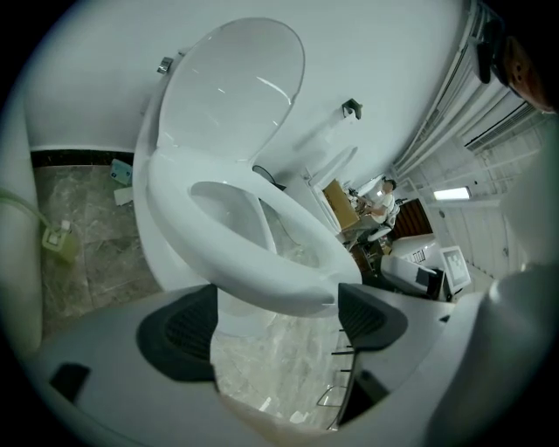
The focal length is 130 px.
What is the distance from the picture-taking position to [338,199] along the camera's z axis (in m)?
1.57

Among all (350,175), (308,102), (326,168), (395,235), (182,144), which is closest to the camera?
(182,144)

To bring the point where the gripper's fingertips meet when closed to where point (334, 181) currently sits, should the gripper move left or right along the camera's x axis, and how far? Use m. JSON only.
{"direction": "right", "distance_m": 0.701}

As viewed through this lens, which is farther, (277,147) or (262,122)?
(277,147)

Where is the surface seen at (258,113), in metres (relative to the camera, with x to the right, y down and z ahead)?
(-0.060, -0.327, 0.323)

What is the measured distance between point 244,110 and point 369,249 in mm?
4228

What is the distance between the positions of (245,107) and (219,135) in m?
0.11

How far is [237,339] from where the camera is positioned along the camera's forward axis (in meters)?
0.49

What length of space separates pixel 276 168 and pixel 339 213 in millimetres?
969

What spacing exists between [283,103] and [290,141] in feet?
2.08

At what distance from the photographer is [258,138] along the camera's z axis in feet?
1.31

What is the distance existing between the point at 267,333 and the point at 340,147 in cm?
175.8

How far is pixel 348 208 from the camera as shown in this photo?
1523mm

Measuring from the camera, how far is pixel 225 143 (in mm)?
352

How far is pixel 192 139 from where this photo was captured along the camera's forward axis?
278mm

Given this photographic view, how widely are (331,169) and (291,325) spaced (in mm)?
1176

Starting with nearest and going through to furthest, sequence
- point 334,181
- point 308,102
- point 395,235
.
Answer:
point 308,102 → point 334,181 → point 395,235

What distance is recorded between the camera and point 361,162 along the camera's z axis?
1983 millimetres

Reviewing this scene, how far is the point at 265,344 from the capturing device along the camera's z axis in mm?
563

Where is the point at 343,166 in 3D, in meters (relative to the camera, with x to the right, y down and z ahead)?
(0.654, -0.575, 1.196)

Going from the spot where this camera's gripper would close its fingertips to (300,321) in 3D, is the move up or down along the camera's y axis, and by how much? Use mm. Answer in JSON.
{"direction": "down", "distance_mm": 667}

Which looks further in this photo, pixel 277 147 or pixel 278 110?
pixel 277 147

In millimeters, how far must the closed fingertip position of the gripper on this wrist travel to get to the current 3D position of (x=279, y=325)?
815

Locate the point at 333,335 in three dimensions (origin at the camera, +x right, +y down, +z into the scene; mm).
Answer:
(554, 1143, 1049)

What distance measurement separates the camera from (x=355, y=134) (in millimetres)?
1107

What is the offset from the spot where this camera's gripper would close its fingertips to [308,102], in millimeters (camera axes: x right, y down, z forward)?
(172, -777, 510)

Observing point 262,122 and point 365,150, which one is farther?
point 365,150
